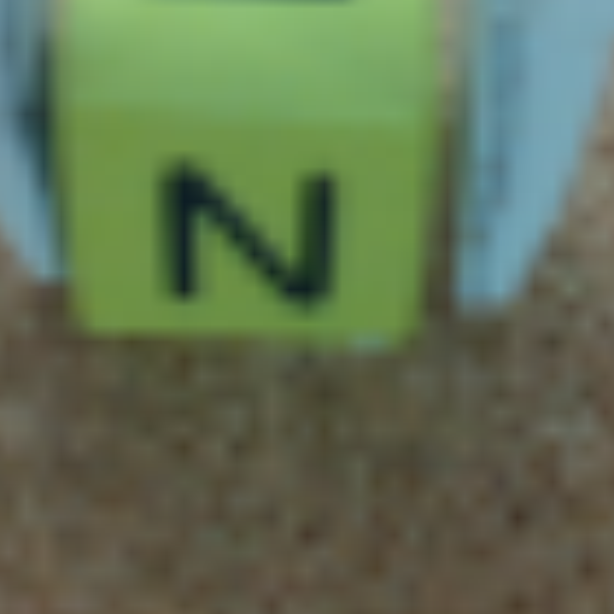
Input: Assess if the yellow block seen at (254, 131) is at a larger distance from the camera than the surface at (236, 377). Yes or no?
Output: No
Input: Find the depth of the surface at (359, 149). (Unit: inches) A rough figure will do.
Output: Roughly 6 in
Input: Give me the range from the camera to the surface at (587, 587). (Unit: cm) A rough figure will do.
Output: Roughly 17 cm
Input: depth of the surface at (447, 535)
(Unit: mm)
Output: Roughly 174 mm
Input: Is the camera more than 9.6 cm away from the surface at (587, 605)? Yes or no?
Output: Yes
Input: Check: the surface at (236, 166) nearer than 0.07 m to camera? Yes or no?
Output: No
